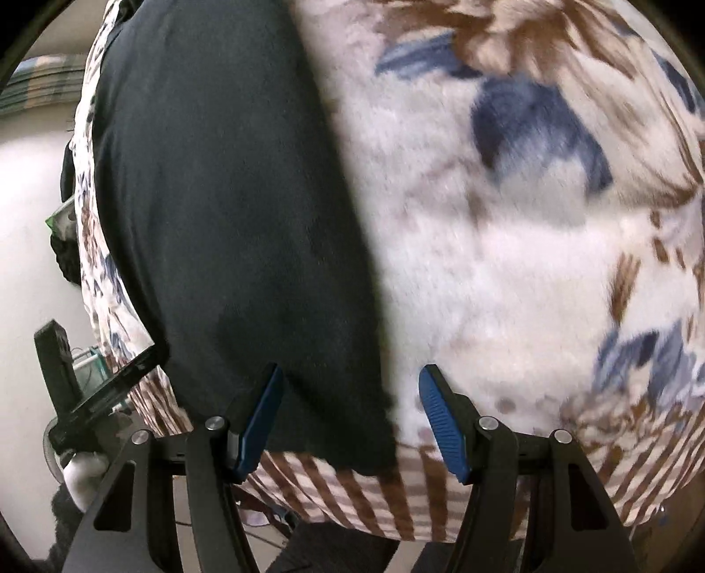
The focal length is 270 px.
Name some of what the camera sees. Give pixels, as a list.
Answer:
- stand [102,392]
- white fleece blanket [507,273]

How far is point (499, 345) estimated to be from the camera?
83mm

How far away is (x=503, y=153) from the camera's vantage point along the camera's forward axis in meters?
0.061

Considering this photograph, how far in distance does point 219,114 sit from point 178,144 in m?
0.047

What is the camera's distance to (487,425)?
71 millimetres

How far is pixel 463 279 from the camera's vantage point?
83mm

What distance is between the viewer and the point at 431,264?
0.284 ft

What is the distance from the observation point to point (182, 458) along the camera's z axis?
6.2 cm

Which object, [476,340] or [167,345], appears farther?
[167,345]

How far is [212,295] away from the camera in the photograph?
0.146 metres

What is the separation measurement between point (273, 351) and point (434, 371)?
3.18 inches

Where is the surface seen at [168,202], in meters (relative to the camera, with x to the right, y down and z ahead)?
(-0.125, -0.066, 0.147)

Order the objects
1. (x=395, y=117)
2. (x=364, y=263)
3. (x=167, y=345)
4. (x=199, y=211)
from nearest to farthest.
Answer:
1. (x=395, y=117)
2. (x=364, y=263)
3. (x=199, y=211)
4. (x=167, y=345)

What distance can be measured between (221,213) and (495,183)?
0.407 feet

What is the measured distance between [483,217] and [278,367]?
108 mm

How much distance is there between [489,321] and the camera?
83 millimetres

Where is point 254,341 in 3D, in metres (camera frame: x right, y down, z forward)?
(-0.052, 0.022, 0.140)

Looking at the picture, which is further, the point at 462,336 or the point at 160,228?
the point at 160,228
